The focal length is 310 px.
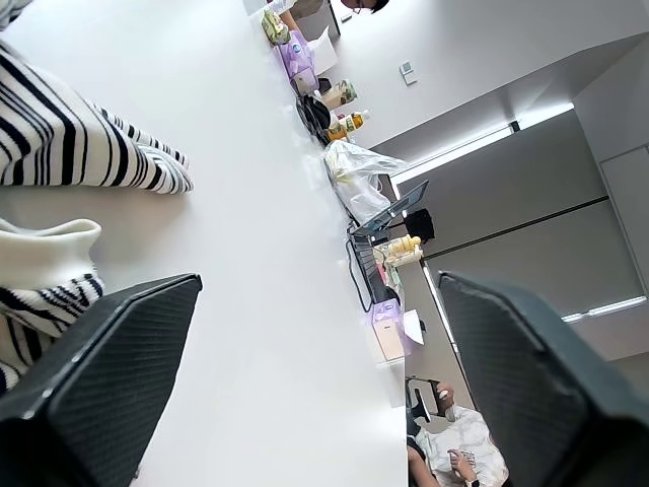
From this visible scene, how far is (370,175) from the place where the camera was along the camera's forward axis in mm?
874

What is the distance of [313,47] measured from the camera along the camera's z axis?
0.85 metres

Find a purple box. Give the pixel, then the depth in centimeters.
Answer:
(388, 326), 69.7 centimeters

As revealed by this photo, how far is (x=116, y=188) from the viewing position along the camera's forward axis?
179 millimetres

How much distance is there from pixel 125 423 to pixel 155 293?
1.15 inches

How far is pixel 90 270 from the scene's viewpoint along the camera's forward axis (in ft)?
0.40

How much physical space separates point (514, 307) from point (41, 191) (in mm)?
185

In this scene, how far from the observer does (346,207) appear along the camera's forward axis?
3.113 feet

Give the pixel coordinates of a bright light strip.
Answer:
(477, 142)

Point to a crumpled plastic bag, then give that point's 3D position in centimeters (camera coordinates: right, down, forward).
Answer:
(355, 167), at (9.5, -26.9, 87.4)

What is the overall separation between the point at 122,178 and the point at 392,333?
631 millimetres

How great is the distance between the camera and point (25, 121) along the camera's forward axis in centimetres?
11.3

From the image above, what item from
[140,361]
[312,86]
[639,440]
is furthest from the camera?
[312,86]

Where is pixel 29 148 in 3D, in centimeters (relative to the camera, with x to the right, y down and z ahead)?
(-10.9, -4.3, 11.4)

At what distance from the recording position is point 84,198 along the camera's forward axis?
157mm

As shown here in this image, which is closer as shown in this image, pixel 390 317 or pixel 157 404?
pixel 157 404

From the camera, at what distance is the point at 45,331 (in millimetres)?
104

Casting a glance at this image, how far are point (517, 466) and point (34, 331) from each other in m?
0.14

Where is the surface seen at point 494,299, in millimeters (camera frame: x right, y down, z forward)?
(39, 8, 70)

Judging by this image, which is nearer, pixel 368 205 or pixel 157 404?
pixel 157 404

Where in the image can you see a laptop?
[390, 213]
